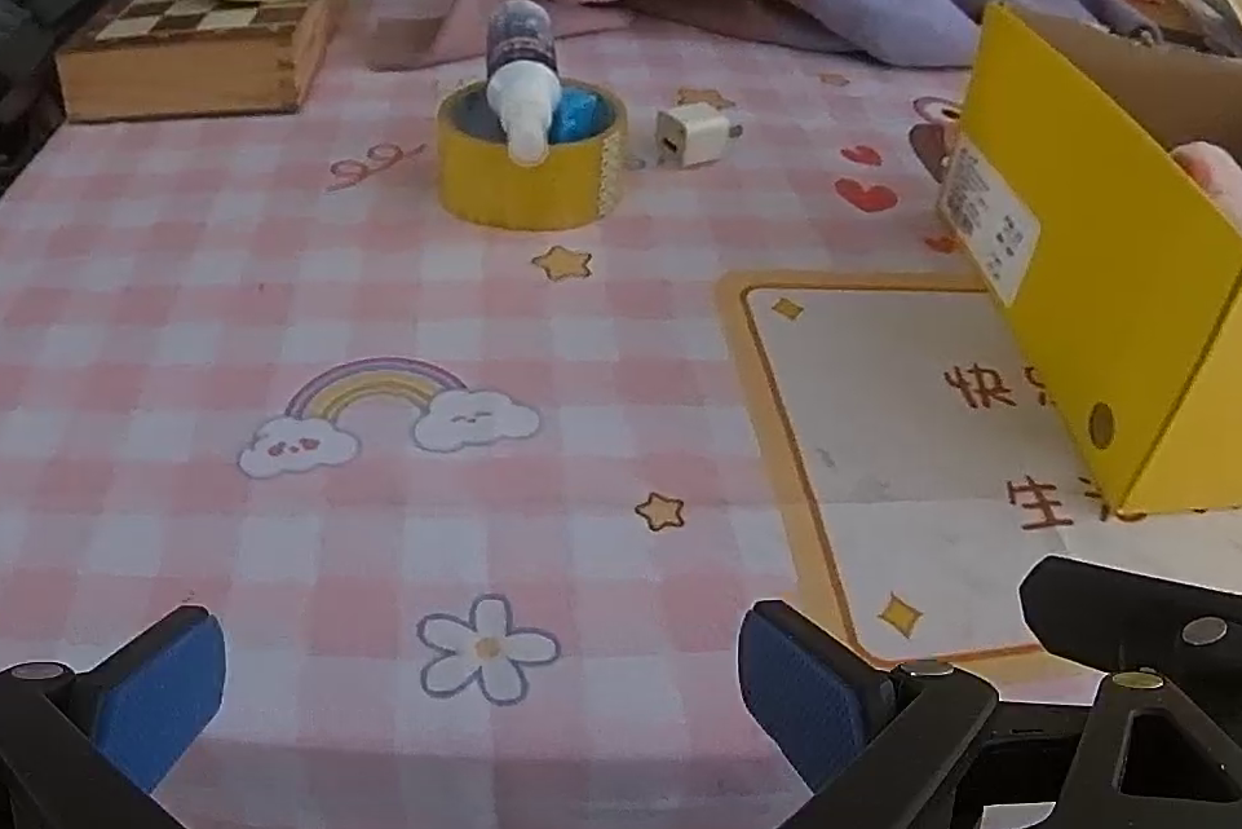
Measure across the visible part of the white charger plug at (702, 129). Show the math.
Real span ≈ 4.4 cm
Edge pixels: (657, 143), (737, 120)
Span in pixels = √((737 − 657)² + (143 − 120)²) = 83 px
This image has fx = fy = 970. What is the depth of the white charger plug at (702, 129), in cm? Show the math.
Distance from the camera = focal length × real span / span in pixels = 970 × 4.4 / 83 = 51.4 cm
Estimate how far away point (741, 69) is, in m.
0.591
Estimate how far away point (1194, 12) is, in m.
0.670
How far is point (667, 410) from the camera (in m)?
0.347
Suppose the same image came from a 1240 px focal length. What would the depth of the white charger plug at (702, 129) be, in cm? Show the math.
Distance from the camera = focal length × real span / span in pixels = 1240 × 4.4 / 83 = 65.7 cm
